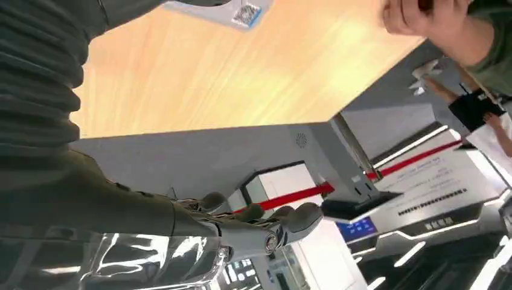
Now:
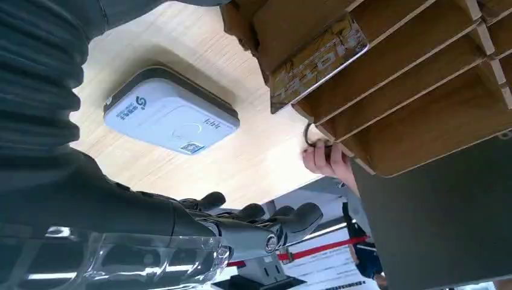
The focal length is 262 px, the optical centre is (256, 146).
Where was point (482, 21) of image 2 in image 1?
out of view
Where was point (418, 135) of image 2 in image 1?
out of view
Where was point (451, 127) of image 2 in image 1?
out of view
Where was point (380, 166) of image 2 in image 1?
out of view
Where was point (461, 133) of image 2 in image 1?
out of view
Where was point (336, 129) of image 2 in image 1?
out of view
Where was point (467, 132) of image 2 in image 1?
out of view
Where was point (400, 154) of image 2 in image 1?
out of view
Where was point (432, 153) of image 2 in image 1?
out of view
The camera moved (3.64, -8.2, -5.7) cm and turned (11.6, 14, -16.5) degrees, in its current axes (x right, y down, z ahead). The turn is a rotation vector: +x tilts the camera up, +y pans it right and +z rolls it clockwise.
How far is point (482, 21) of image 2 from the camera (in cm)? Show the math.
Match in image 1: out of view, so can't triangulate
Estimated depth ≈ 13.4 cm
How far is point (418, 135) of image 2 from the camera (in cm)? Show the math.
Match in image 1: out of view, so can't triangulate
Estimated depth ≈ 20.9 cm
